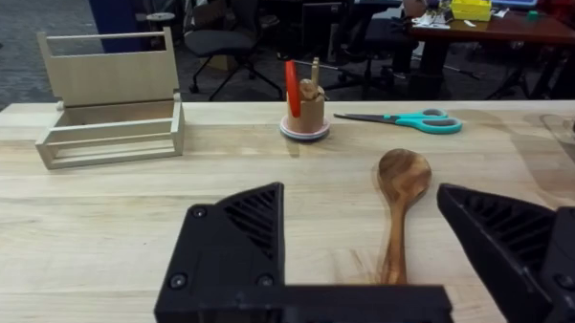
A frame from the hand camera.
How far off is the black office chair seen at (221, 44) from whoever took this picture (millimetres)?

That's 2316 millimetres.

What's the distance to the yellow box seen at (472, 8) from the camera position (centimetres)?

Estimated at 161.2 centimetres.

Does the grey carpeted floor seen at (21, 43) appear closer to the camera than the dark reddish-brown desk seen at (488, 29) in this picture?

no

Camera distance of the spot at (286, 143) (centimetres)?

54.3 centimetres or so.

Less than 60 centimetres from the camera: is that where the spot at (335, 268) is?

yes

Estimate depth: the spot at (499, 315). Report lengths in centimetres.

The camera is 31.4 centimetres from the spot at (499, 315).

